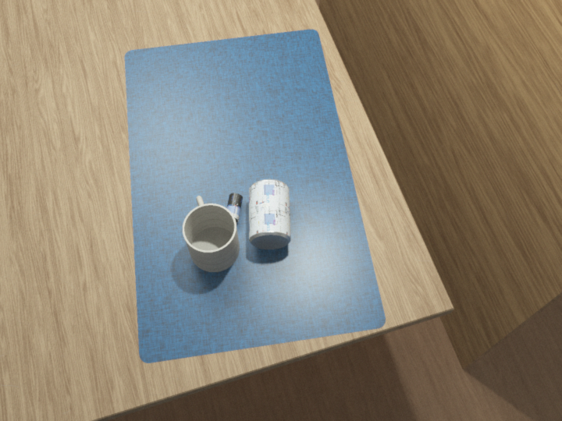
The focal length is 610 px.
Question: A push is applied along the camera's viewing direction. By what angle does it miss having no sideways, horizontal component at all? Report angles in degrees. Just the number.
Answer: 26

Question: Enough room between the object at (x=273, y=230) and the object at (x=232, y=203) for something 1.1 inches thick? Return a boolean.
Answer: False

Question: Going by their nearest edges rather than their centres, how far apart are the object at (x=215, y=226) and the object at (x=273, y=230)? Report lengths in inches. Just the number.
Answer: 0.7

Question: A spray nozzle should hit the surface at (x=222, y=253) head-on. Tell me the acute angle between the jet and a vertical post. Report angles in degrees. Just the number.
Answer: 90

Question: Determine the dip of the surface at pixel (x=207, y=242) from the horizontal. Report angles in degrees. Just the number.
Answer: 0

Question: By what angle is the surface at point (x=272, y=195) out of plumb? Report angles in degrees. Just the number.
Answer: 79

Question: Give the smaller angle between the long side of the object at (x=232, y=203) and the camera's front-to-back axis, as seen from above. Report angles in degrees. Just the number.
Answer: 8

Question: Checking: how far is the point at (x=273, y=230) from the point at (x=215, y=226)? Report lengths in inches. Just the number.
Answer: 5.2

